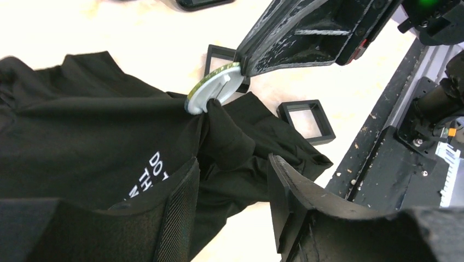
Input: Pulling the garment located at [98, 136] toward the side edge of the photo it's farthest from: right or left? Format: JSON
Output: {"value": "right"}
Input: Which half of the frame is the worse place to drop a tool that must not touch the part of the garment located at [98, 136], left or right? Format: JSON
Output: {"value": "left"}
